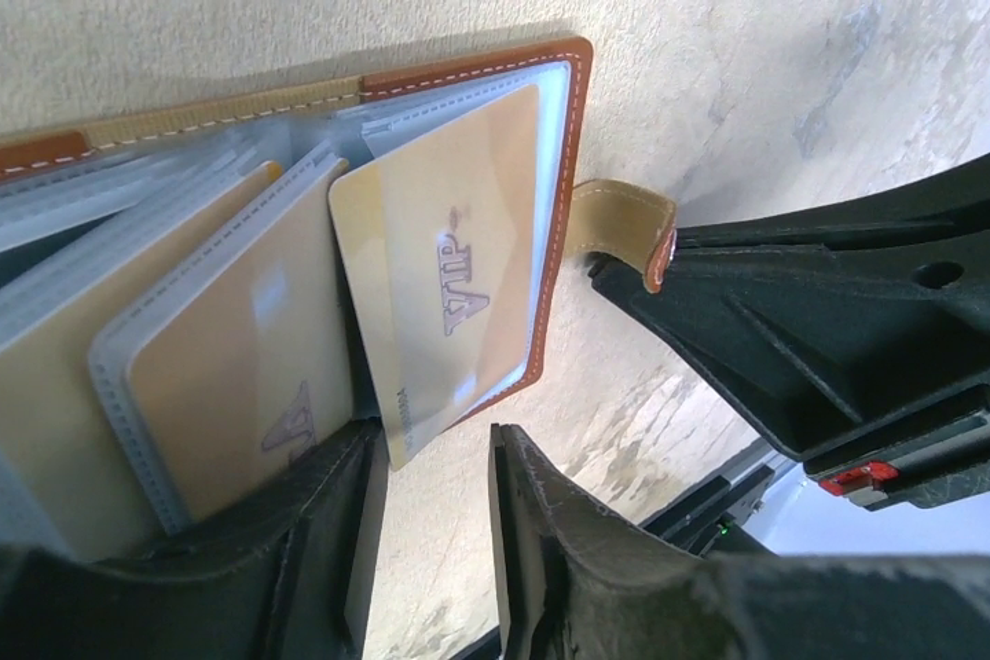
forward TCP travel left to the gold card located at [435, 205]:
0.016 meters
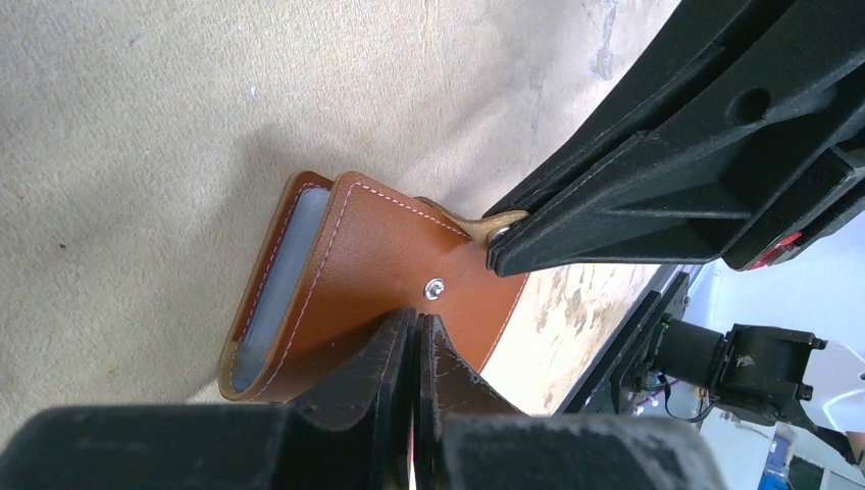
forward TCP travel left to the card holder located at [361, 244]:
0.007 meters
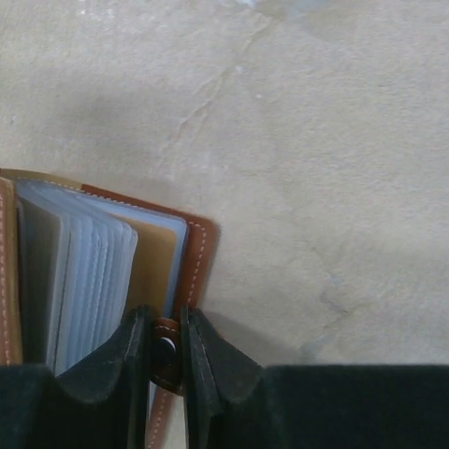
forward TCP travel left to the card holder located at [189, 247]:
0.019 meters
